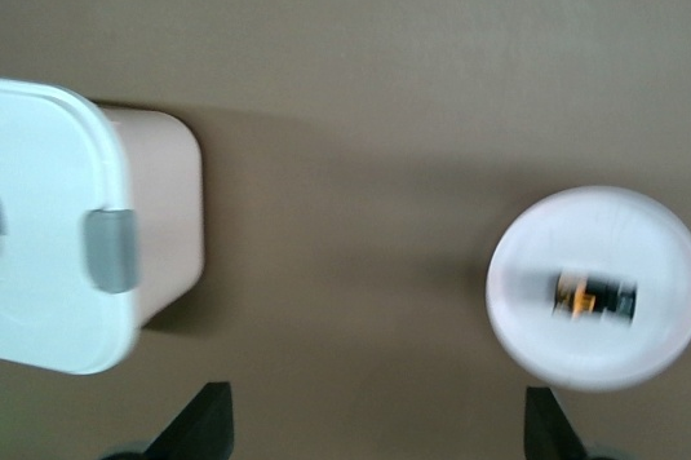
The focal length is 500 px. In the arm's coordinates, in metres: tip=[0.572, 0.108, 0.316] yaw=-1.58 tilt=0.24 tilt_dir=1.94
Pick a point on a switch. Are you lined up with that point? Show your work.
Switch: pixel (594, 296)
Going straight down, the gripper lands at: (477, 212)
Gap right in the image ≈ 0.104 m
Gap up in the image ≈ -0.064 m
Image right, in the arm's axes = (cos(yaw), sin(yaw)) = (cos(-1.58), sin(-1.58)) = (-0.009, -1.000)
Image up, in the arm's axes = (-sin(yaw), cos(yaw)) = (1.000, -0.009)
Move = gap right × image right + gap up × image up = 0.104 × (-0.009, -1.000) + (-0.064) × (1.000, -0.009) = (-0.065, -0.103) m
Goal = tip + move = (0.572, 0.108) + (-0.065, -0.103) = (0.507, 0.005) m
Length of the move = √((-0.065)² + (-0.103)²) = 0.122 m
Lined up (within 0.02 m)? 0.122 ≥ 0.02, so no
